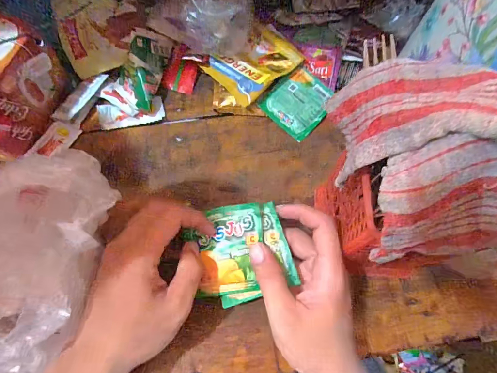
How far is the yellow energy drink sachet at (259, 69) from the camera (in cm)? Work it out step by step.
Edge pixels: (223, 87), (284, 38)
True size ≈ 9.8 cm
Size in the image = sqrt((284 - 223)^2 + (87 - 38)^2) = 78 px
Focal length ≈ 310 px
Distance = focal length * true size / size in the image = 310 * 9.8 / 78 = 38.9 cm
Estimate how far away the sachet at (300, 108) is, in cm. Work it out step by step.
Edge pixels: (319, 79), (277, 124)
True size ≈ 7.7 cm
Size in the image = sqrt((319 - 277)^2 + (124 - 79)^2) = 62 px
Distance = focal length * true size / size in the image = 310 * 7.7 / 62 = 38.5 cm
